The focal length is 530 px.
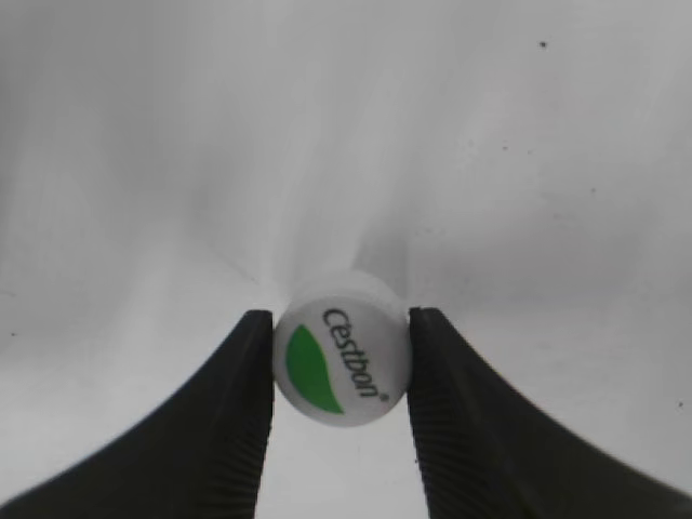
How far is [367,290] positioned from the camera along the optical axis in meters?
0.116

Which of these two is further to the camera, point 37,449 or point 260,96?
point 37,449

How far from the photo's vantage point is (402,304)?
5.02 inches

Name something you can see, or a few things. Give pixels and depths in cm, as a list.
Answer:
- cap (340, 364): 10.8 cm

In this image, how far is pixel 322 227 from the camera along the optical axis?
0.127 m

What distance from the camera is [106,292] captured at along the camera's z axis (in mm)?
136

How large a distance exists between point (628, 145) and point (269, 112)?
80 millimetres

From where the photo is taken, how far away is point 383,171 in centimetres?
12.3

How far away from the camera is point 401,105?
0.393 ft

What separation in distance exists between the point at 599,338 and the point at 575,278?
0.63 inches

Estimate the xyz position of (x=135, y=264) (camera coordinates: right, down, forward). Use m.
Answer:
(-0.053, 0.006, 0.133)

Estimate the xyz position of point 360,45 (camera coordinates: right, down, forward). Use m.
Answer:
(0.003, -0.043, 0.118)

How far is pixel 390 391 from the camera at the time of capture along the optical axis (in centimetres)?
10.9

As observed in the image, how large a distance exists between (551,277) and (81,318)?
11.8 cm

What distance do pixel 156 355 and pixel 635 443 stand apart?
122 millimetres

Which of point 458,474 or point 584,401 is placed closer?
point 458,474

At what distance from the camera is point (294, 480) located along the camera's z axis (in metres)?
0.141
